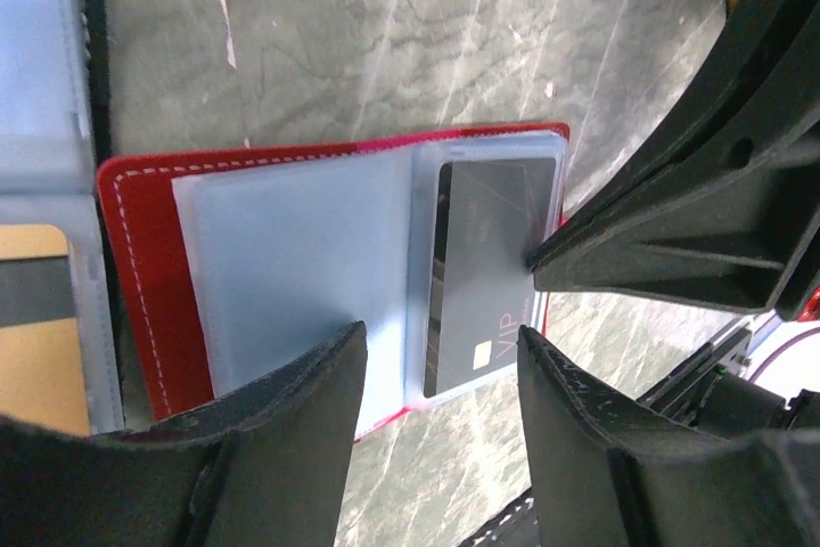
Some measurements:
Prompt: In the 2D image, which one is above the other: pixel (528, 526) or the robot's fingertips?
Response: the robot's fingertips

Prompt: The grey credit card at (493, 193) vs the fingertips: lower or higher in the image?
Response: higher

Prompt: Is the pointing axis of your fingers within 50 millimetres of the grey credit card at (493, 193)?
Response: yes

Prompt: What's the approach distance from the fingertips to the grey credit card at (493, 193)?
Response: 45 millimetres

